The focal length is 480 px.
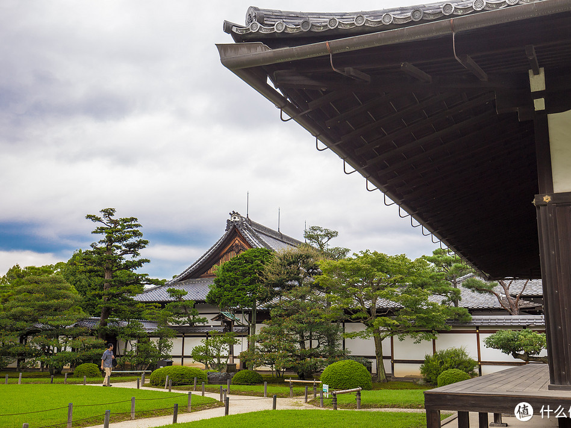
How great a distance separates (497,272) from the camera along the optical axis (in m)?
11.7

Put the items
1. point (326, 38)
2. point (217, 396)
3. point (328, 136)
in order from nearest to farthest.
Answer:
point (326, 38) → point (328, 136) → point (217, 396)

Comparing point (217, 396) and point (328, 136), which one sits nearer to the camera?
point (328, 136)

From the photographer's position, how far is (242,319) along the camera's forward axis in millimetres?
25328

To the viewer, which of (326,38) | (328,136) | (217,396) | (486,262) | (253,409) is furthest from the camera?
(217,396)

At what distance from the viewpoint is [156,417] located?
1109cm

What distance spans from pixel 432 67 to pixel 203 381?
1449 centimetres

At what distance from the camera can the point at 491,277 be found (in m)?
12.0

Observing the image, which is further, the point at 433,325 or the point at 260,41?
the point at 433,325

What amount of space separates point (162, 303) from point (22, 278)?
7982mm

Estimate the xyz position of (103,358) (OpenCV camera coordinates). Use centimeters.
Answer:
(-688, 546, 1812)

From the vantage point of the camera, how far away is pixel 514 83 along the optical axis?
3883mm

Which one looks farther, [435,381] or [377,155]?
[435,381]

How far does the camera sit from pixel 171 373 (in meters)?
17.9

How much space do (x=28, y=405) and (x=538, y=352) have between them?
615 inches

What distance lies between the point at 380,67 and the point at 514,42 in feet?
3.00

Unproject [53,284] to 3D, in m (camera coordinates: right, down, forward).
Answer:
(-10.62, 3.23, 21.97)

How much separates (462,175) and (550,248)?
2389 mm

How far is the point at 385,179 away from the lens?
5.36 metres

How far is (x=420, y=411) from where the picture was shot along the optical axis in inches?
457

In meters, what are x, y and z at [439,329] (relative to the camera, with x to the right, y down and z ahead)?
(6.45, 4.85, 19.90)

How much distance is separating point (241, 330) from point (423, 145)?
21013 millimetres

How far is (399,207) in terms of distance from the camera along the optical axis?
20.5 feet
